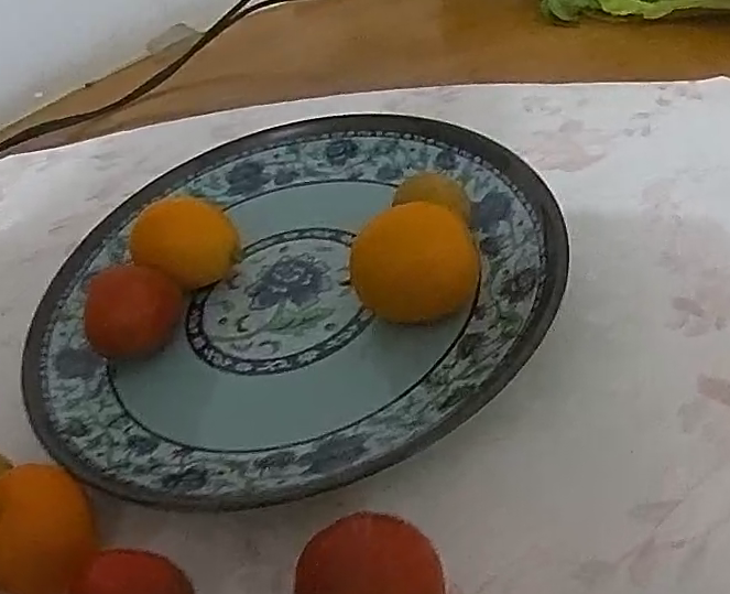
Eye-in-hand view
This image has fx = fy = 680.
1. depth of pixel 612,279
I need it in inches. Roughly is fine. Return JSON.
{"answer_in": 8}
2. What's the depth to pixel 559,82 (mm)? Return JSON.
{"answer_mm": 315}
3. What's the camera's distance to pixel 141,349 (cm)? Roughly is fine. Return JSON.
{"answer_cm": 20}
